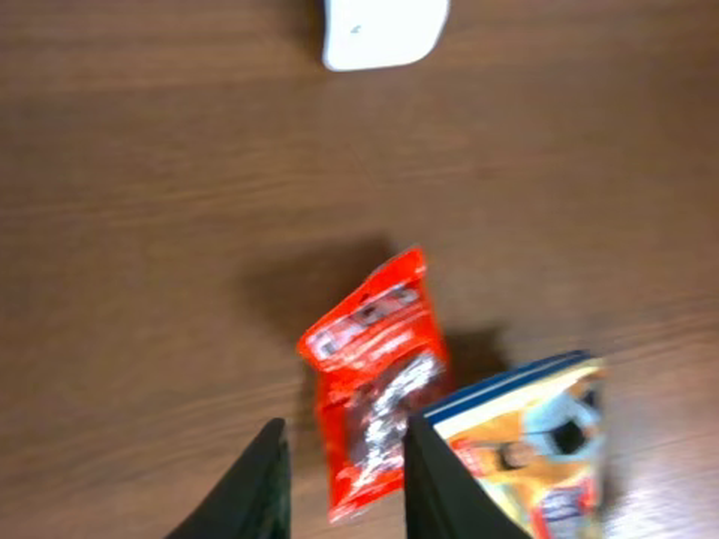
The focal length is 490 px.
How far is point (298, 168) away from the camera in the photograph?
0.372 metres

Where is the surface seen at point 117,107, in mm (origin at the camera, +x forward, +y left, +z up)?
(350, 176, 118)

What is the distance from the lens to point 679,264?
0.435 metres

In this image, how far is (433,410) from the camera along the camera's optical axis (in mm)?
318

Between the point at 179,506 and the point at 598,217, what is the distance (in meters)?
0.398

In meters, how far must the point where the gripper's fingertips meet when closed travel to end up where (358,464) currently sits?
0.229

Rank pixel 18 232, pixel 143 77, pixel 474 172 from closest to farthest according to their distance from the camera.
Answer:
pixel 18 232 → pixel 143 77 → pixel 474 172

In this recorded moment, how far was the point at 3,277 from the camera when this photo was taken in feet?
1.032

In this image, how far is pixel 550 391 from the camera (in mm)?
327

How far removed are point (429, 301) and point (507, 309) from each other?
66mm

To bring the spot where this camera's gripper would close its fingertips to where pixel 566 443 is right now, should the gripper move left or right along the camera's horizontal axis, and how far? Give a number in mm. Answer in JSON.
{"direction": "right", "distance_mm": 135}

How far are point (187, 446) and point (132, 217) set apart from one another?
16.2cm

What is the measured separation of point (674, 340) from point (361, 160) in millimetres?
310

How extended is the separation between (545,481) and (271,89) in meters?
0.338

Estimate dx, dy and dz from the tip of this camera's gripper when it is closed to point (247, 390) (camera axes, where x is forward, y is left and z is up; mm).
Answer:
(242, 75, -50)

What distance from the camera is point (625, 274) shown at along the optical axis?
0.420 meters

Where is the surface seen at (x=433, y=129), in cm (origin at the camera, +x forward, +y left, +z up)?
(40.4, -6.1, 11.6)

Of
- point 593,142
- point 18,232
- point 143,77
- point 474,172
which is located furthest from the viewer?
point 593,142

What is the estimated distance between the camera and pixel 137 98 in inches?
13.94

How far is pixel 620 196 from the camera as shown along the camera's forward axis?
0.433 meters

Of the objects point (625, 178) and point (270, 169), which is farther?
point (625, 178)

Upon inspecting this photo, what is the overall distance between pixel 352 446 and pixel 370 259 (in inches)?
5.38

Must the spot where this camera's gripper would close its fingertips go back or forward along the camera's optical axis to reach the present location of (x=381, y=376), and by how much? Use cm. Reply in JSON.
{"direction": "forward", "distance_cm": 23.0}

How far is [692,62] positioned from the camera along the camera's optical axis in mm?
481

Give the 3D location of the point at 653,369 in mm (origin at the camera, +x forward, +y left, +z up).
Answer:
(411, -248, -84)

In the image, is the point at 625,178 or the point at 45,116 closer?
the point at 45,116

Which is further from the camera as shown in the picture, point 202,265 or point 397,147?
point 397,147
